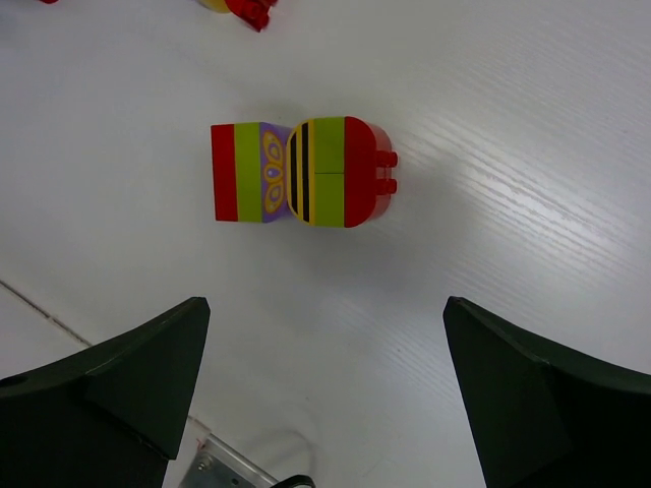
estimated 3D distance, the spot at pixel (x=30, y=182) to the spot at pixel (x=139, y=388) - 34.4 centimeters.
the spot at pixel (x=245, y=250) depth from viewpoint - 30.5 centimeters.
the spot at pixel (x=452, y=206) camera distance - 26.1 centimeters.
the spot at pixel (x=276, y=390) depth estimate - 32.0 centimeters.
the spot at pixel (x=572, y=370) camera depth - 7.9 centimeters.
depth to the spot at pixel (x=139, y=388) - 9.6 centimeters.
